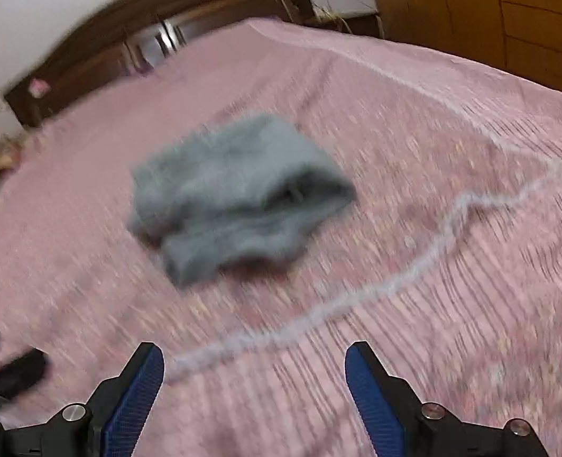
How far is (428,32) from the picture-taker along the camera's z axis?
1.56 metres

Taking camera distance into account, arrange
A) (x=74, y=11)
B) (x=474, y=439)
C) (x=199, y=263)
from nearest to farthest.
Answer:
(x=474, y=439), (x=199, y=263), (x=74, y=11)

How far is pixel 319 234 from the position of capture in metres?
0.26

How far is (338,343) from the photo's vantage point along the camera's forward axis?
0.596 feet

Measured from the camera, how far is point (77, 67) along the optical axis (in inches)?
59.47

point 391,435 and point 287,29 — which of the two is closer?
point 391,435

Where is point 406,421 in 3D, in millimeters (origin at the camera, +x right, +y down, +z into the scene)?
(32, 47, 67)

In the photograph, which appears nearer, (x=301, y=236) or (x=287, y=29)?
(x=301, y=236)

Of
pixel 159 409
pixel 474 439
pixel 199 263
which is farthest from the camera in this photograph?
pixel 199 263

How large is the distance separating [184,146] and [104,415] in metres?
0.34

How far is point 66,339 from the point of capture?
0.24 meters

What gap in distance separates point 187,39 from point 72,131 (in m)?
0.88

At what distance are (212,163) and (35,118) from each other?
2.00m

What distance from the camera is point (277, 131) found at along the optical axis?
0.35 m

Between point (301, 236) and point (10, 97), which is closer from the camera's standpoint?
point (301, 236)

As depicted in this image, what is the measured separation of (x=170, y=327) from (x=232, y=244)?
7.8 cm

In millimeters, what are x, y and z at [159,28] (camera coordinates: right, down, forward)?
(-665, -1187, 1558)

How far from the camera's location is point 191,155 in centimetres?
35.4

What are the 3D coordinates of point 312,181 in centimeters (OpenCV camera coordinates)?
(2.6, -3.8, 26.6)

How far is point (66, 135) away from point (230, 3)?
47.11 inches

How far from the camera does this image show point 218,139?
369 mm

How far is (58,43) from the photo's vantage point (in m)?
1.42

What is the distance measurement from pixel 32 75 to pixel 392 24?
2.31m
